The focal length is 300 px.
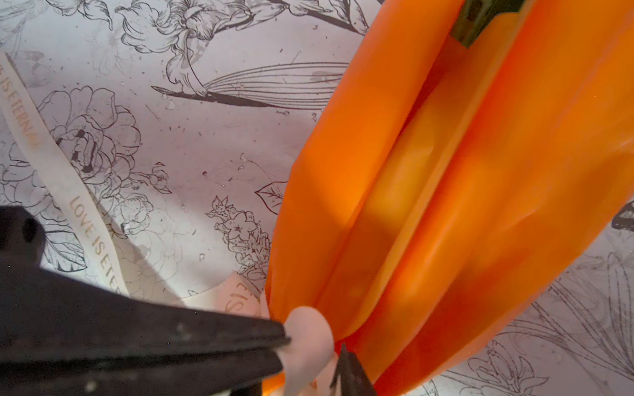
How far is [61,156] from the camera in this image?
21.9 centimetres

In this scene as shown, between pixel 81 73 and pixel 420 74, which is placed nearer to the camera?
pixel 420 74

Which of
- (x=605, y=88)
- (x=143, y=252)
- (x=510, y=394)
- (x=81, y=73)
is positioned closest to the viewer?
(x=605, y=88)

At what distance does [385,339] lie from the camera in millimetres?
102

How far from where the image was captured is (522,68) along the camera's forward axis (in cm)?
8.6

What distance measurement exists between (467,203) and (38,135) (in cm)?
30.0

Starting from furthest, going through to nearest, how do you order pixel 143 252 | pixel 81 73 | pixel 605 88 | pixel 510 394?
pixel 81 73
pixel 143 252
pixel 510 394
pixel 605 88

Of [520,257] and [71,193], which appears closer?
[520,257]

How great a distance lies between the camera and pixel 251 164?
0.208 m

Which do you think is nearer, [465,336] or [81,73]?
[465,336]

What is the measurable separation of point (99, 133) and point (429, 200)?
0.243 m

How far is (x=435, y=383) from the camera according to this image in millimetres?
174

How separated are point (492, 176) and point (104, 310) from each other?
0.325ft

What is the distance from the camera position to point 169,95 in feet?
0.732

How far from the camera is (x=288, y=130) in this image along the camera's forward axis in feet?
0.693

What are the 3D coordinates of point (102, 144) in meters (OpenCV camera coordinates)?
(-0.165, -0.038, 0.218)

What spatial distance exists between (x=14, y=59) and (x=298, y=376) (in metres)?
0.339

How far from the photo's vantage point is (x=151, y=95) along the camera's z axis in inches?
8.82

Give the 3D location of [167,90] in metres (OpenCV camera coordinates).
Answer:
(-0.116, -0.077, 0.224)

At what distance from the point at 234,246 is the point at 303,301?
0.278ft

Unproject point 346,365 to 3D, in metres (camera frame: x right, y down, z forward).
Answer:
(0.008, 0.045, 0.086)

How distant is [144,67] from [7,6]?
0.157 meters

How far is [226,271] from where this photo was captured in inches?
7.62
